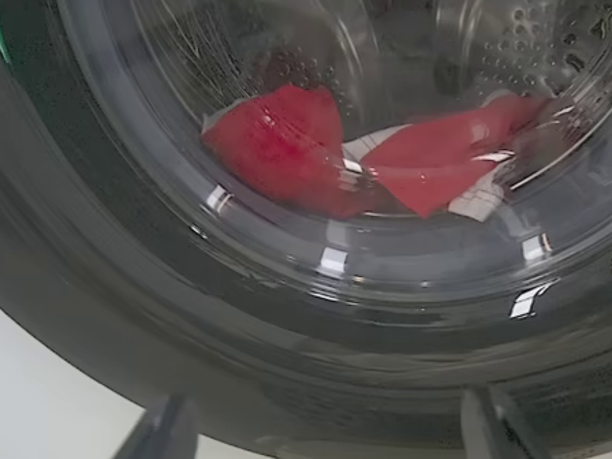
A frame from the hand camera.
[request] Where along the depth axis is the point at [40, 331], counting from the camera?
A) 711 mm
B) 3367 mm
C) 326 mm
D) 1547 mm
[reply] C
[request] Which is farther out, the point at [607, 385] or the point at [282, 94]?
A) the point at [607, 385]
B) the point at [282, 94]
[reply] B
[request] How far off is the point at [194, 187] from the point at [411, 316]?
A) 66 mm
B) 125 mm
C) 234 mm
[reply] B
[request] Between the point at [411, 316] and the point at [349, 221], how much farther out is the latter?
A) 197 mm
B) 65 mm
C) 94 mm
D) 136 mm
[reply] B
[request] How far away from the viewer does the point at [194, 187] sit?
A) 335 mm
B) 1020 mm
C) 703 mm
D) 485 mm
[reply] A
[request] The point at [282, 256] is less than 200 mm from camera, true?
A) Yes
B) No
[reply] B
